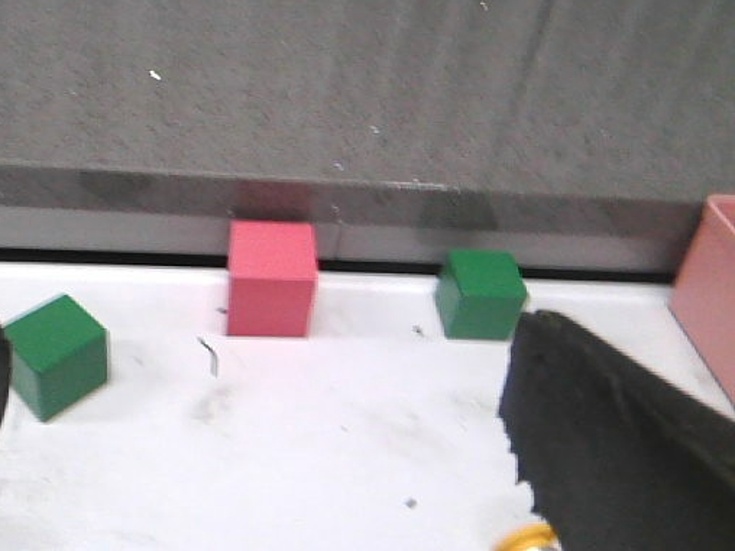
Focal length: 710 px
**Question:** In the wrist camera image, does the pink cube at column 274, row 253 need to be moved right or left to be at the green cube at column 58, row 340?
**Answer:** left

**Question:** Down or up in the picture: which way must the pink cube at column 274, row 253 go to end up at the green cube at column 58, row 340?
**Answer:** down

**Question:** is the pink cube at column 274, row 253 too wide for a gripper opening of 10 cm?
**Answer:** No.

